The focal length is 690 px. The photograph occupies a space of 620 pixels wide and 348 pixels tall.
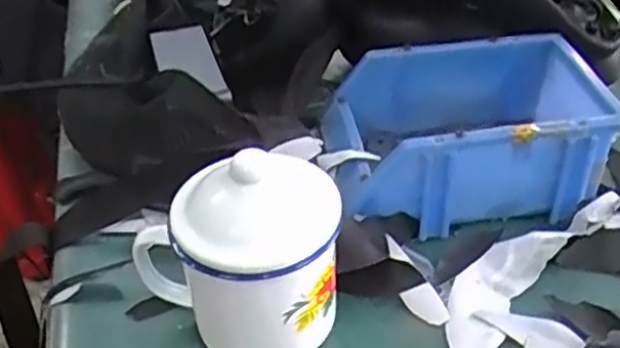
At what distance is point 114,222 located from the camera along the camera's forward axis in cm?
46.5

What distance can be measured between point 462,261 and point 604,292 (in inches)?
3.29

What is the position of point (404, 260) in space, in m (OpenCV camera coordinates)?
(0.056, 0.052, 0.414)

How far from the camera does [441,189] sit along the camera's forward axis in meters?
0.430

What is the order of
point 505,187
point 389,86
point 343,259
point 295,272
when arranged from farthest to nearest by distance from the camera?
1. point 389,86
2. point 505,187
3. point 343,259
4. point 295,272

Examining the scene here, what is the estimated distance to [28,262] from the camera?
465mm

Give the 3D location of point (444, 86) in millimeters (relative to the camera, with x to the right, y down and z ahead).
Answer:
(101, -66, 521)

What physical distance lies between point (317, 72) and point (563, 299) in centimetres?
25.8

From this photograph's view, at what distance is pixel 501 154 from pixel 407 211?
69 mm

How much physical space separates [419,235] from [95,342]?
210mm

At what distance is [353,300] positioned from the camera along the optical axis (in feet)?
1.353

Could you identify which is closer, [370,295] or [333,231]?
[333,231]

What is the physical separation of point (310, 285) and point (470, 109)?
0.253m

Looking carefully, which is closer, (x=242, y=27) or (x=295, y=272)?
(x=295, y=272)

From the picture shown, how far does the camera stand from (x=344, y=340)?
15.45 inches

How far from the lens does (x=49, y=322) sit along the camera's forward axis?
41.9 cm

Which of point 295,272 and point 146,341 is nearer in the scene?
point 295,272

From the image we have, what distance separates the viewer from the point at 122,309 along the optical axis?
42.2 cm

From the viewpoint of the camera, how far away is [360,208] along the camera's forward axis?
0.435 m

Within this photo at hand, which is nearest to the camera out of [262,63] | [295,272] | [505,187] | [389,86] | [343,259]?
[295,272]

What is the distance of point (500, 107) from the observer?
54.2 cm

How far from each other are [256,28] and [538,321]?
310 millimetres

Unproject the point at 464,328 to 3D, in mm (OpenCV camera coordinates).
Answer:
(87, 87, 392)
